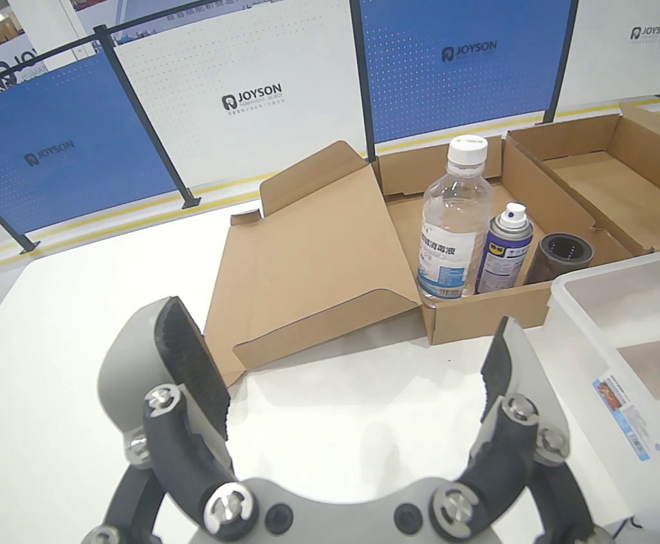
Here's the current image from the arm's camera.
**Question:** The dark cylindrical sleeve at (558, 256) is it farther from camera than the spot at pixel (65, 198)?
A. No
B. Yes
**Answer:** A. No

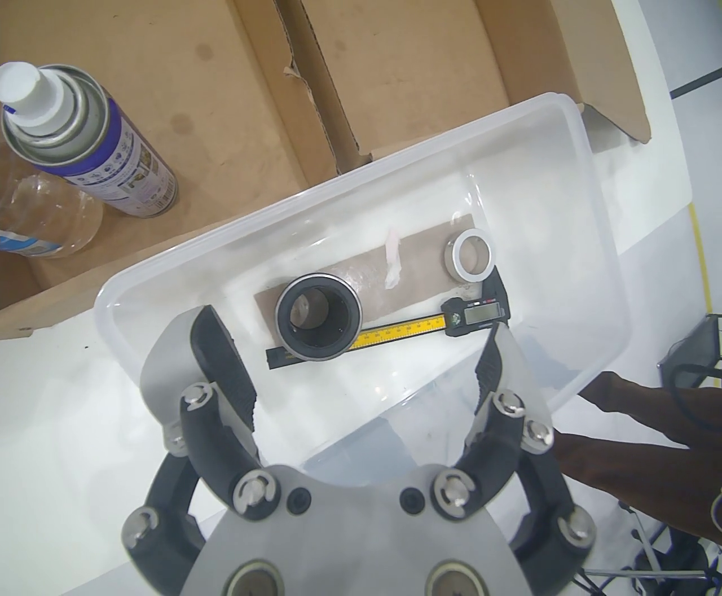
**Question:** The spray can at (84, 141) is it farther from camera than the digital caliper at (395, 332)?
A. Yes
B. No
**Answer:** B. No

